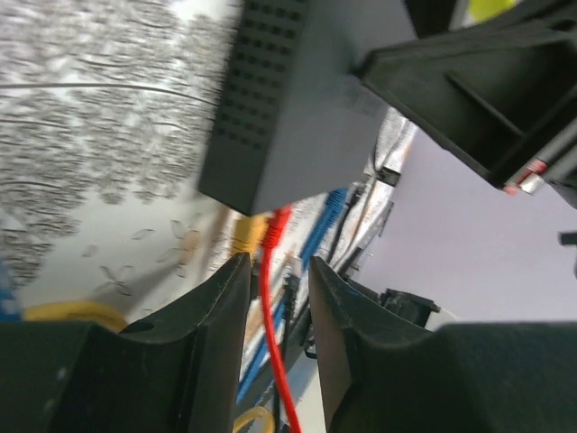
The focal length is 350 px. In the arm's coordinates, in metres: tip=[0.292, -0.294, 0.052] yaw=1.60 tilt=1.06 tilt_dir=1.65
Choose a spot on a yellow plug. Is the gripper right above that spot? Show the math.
Yellow plug: at (244, 236)
Spot straight below the gripper: (241, 245)
Offset right in the picture ≈ 0.001 m
Offset up in the picture ≈ 0.007 m
Picture right, in the arm's axes = (cos(yaw), sin(yaw)) = (cos(1.60), sin(1.60)) = (-0.029, 1.000)
Picture up, in the arm's axes = (-sin(yaw), cos(yaw)) = (-1.000, -0.029)
Move = offset right × picture right + offset up × picture up = 0.001 × (-0.029, 1.000) + 0.007 × (-1.000, -0.029) = (-0.007, 0.001) m
Goal = tip + move = (0.292, -0.294) + (-0.007, 0.001) = (0.285, -0.293) m
Length of the move = √((-0.007)² + 0.001²) = 0.007 m
Lined up (within 0.02 m)? 0.007 < 0.02, so yes
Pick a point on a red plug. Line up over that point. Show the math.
Red plug: at (275, 220)
Spot straight below the gripper: (241, 245)
Offset right in the picture ≈ 0.026 m
Offset up in the picture ≈ -0.008 m (measured parallel to the ground, though from here the point appears above the landing spot)
Picture right, in the arm's axes = (cos(yaw), sin(yaw)) = (cos(1.60), sin(1.60)) = (-0.029, 1.000)
Picture up, in the arm's axes = (-sin(yaw), cos(yaw)) = (-1.000, -0.029)
Move = offset right × picture right + offset up × picture up = 0.026 × (-0.029, 1.000) + (-0.008) × (-1.000, -0.029) = (0.007, 0.026) m
Goal = tip + move = (0.292, -0.294) + (0.007, 0.026) = (0.299, -0.268) m
Length of the move = √(0.007² + 0.026²) = 0.027 m
Lined up to begin with (within 0.02 m)? 0.027 ≥ 0.02, so no
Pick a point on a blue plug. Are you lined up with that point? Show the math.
Blue plug: at (334, 203)
Spot straight below the gripper: (241, 245)
Offset right in the picture ≈ 0.126 m
Offset up in the picture ≈ -0.085 m (measured parallel to the ground, though from here the point appears above the landing spot)
Picture right, in the arm's axes = (cos(yaw), sin(yaw)) = (cos(1.60), sin(1.60)) = (-0.029, 1.000)
Picture up, in the arm's axes = (-sin(yaw), cos(yaw)) = (-1.000, -0.029)
Move = offset right × picture right + offset up × picture up = 0.126 × (-0.029, 1.000) + (-0.085) × (-1.000, -0.029) = (0.081, 0.128) m
Goal = tip + move = (0.292, -0.294) + (0.081, 0.128) = (0.373, -0.166) m
Length of the move = √(0.081² + 0.128²) = 0.151 m
Lined up (within 0.02 m)? 0.151 ≥ 0.02, so no
